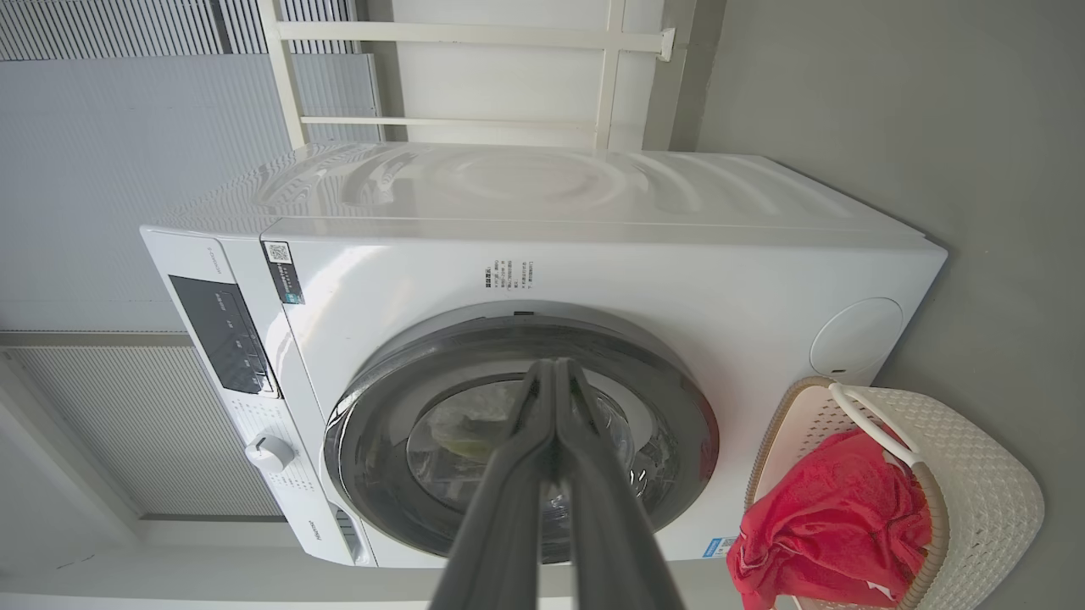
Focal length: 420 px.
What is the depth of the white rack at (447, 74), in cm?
86.3
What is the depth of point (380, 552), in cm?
63.7
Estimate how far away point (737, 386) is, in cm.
47.2
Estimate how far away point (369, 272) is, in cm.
37.0
